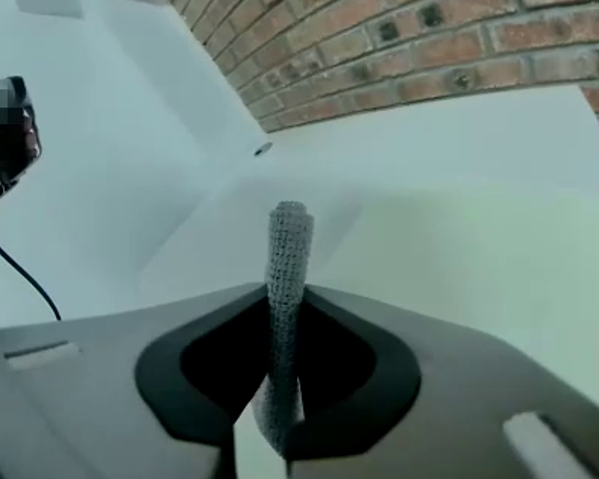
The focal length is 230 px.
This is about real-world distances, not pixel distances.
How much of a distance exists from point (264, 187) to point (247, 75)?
0.346 m

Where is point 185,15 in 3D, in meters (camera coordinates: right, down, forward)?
(-0.338, -0.626, 0.407)

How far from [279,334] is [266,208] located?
0.362m

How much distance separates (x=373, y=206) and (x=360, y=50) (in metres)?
0.302

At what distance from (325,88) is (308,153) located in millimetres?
161

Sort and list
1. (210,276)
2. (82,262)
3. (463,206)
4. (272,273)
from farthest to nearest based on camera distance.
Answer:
1. (82,262)
2. (210,276)
3. (463,206)
4. (272,273)

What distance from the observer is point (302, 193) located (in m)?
0.411

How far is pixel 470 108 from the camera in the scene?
0.285 metres

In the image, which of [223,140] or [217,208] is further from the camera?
[223,140]

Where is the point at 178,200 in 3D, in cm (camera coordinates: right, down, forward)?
(-35.7, -10.0, 61.5)

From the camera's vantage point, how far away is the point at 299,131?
57.8 centimetres

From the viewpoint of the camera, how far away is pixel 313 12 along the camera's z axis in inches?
11.44

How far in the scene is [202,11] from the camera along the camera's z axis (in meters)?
0.375

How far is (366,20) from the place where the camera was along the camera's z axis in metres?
0.266

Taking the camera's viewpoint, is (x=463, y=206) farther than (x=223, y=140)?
No

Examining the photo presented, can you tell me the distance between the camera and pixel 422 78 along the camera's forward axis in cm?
31.3

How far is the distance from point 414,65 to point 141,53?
0.696m

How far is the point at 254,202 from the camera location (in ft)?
1.601

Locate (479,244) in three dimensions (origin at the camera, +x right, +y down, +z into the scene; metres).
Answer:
(0.179, 0.015, 0.201)

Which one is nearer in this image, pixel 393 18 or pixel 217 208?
pixel 393 18

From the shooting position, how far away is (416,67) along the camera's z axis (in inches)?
11.86

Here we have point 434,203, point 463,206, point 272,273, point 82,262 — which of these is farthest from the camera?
point 82,262

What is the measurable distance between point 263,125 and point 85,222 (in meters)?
0.611
